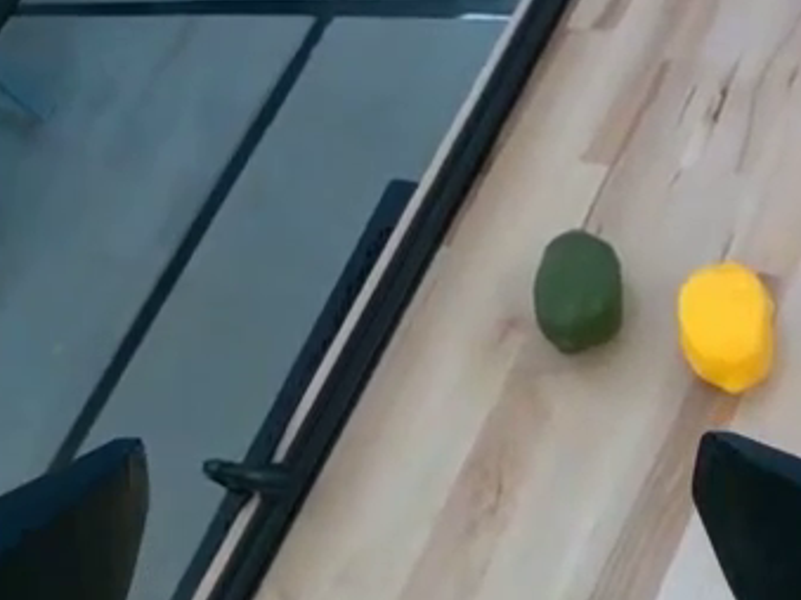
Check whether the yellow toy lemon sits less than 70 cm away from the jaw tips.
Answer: yes
